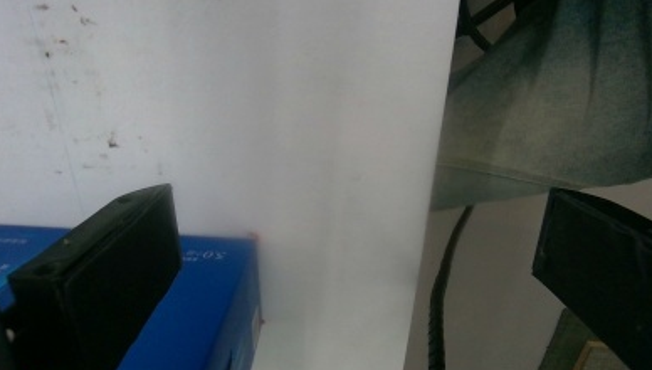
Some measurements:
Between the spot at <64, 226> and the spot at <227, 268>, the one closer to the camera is the spot at <227, 268>.
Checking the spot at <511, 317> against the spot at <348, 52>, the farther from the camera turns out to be the spot at <511, 317>.
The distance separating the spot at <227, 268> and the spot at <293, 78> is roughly 150 mm.
